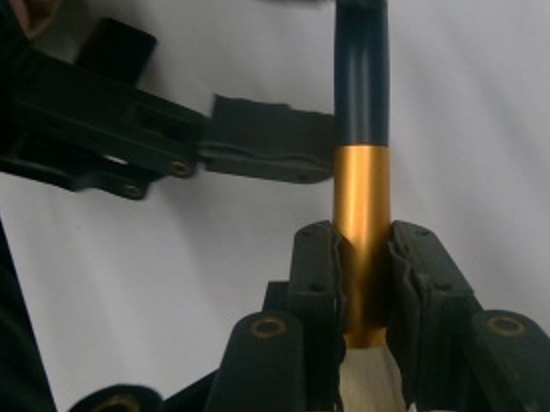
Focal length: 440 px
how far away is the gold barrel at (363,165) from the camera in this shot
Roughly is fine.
9 centimetres or so.
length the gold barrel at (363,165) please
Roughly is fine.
Roughly 4 centimetres.
